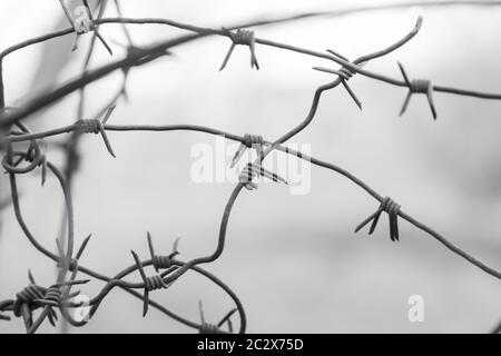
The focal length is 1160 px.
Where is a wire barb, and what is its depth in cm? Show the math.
Location: (148, 284)
Edges: (134, 251), (147, 313)
Apparent size = √((147 - 134)² + (313 - 251)²) = 63 px
Real size ≈ 3.5 cm
Distance = focal length × real size / apparent size = 1160 × 3.5 / 63 = 64.4 cm
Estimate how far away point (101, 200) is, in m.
0.785
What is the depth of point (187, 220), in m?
0.779
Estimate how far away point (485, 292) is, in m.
0.739
